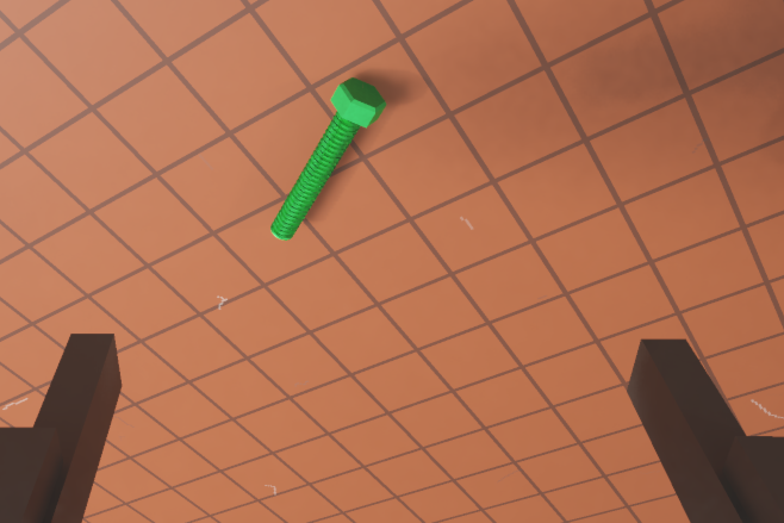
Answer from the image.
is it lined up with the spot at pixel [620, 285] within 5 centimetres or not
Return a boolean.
false

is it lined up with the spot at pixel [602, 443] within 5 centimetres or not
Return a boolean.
false

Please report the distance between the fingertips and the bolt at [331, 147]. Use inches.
2.3

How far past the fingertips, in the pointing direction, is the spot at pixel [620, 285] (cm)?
7.1

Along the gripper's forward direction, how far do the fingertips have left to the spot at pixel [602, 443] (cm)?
8.4

